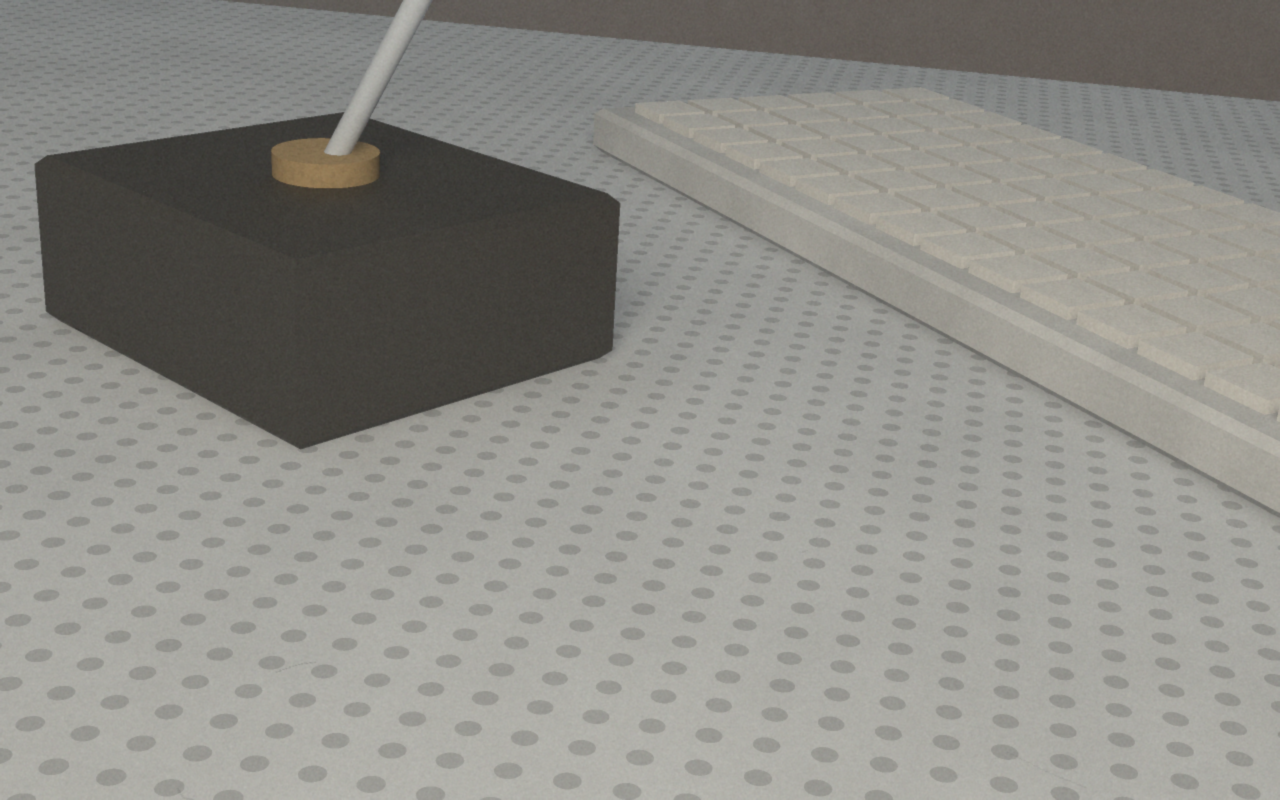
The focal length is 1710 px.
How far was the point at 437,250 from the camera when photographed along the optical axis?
0.328m

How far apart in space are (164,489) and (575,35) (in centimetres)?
47.3

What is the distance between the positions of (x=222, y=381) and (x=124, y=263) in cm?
3.7

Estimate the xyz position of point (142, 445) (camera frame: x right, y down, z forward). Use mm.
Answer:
(-93, 8, 318)

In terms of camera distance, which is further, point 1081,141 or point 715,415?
point 1081,141

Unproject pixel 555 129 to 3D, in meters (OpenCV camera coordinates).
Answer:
(-0.028, -0.091, 0.573)

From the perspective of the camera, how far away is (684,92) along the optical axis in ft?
2.103

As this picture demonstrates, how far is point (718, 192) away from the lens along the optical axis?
1.580 feet

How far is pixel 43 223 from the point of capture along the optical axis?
36.7 centimetres

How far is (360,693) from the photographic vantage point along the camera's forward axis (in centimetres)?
24.4

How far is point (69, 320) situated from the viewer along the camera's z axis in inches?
14.55

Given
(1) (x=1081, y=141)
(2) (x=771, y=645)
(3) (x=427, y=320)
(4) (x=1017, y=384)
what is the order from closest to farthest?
(2) (x=771, y=645) < (3) (x=427, y=320) < (4) (x=1017, y=384) < (1) (x=1081, y=141)

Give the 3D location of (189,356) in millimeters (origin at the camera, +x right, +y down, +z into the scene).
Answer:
(-89, -9, 337)

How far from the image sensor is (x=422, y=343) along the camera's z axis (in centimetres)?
33.2

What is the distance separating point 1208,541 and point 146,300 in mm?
210

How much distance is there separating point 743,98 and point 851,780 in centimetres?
35.7

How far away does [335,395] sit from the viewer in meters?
0.320

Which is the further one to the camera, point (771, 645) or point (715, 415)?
point (715, 415)

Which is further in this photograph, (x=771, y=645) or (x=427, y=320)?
(x=427, y=320)

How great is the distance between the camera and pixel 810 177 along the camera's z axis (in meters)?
0.468

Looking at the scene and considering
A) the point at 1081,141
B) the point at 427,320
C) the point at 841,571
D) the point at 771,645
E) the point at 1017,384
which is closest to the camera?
the point at 771,645

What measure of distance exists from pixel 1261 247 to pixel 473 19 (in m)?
3.014

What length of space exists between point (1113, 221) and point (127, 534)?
0.268m
